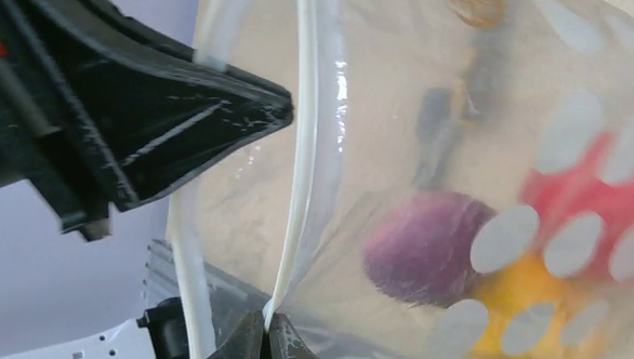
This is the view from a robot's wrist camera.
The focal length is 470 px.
What depth does the camera see the point at column 225, row 248 at? Give it in cm. Just the number. 62.3
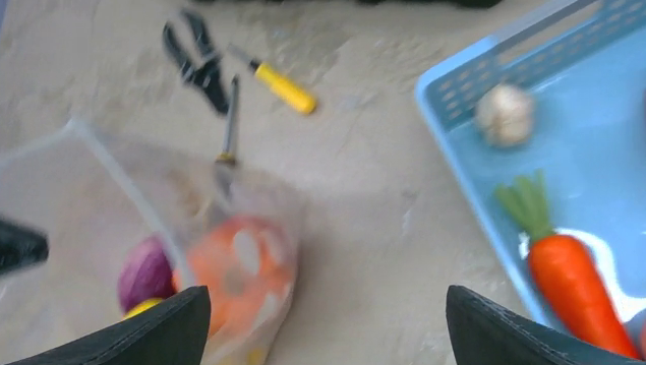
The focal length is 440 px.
What depth does the camera see the point at column 394, row 290 at? Give it in cm. Just the number. 37.2
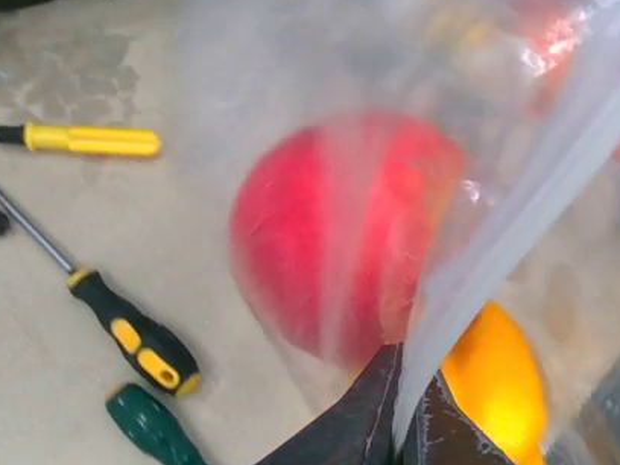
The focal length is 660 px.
What depth does the camera see the point at column 152, row 105 at? Give it in cm. Just the number. 50.0
